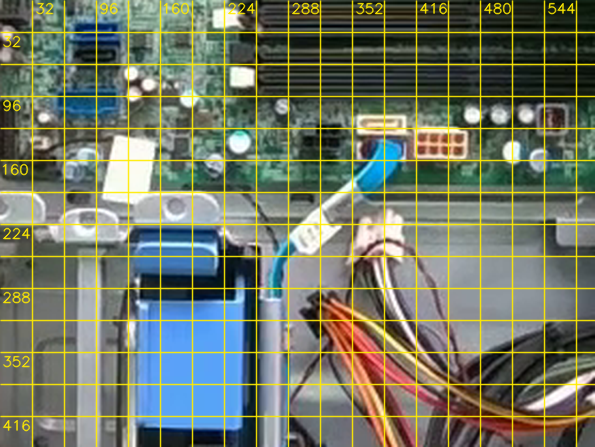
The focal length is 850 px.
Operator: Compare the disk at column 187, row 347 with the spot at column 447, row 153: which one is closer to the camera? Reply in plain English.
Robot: Comparing the disk at column 187, row 347 and the spot at column 447, row 153, the smaller distance from the camera belongs to the disk at column 187, row 347.
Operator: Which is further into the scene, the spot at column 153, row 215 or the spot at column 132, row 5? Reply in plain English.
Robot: Ranking the spot at column 153, row 215 and the spot at column 132, row 5 by depth, the farther comes out as the spot at column 132, row 5.
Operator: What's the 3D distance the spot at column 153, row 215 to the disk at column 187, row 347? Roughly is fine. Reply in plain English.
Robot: A string stretched from the spot at column 153, row 215 to the disk at column 187, row 347 would measure 1 in.
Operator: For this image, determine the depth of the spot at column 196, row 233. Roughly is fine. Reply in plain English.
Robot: From the viewpoint of this photo, the spot at column 196, row 233 is 7 in away.
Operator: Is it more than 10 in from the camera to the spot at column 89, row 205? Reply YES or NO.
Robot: YES
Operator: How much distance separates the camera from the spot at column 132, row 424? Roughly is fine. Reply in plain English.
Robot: The distance between the camera and the spot at column 132, row 424 comes out to 7 in.
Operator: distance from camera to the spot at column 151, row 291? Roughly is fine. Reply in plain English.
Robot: The spot at column 151, row 291 is at a depth of 7 in.
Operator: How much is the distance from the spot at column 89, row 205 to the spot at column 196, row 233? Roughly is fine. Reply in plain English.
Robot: Straight-line distance, the spot at column 89, row 205 to the spot at column 196, row 233: 6 in.
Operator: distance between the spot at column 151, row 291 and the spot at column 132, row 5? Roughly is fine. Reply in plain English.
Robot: The Euclidean distance from the spot at column 151, row 291 to the spot at column 132, row 5 measures 7 in.
